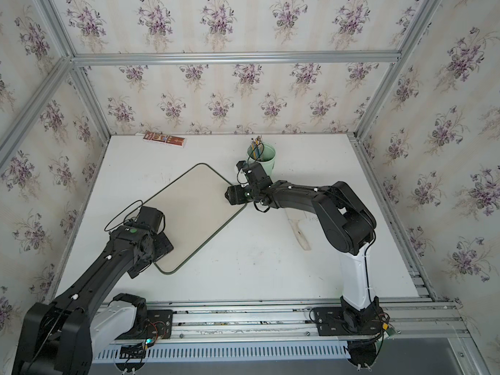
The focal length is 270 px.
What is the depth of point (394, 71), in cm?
100.6
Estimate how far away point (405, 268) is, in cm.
85.5
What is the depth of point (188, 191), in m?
1.04
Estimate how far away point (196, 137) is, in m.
1.25
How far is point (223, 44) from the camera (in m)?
0.96
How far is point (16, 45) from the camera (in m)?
0.74
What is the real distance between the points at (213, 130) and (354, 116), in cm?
65.1
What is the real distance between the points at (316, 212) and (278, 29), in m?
0.67
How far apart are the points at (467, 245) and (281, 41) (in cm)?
85.6
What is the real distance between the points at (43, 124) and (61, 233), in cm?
37.6
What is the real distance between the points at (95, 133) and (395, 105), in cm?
125.9
